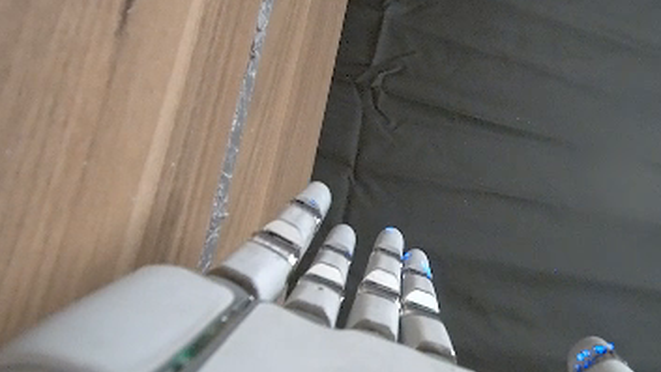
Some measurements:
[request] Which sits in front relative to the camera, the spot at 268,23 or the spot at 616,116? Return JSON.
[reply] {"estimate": "spot at 268,23"}
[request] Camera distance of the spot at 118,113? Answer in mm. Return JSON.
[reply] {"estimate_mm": 179}
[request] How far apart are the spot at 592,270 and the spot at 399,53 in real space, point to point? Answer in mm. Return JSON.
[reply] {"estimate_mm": 383}
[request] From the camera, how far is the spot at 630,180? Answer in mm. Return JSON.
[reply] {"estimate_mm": 531}
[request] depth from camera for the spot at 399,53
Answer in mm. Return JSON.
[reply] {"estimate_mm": 600}
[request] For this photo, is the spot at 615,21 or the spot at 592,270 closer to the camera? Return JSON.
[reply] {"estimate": "spot at 592,270"}
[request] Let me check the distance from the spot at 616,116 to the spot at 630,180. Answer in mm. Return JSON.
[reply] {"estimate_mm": 90}
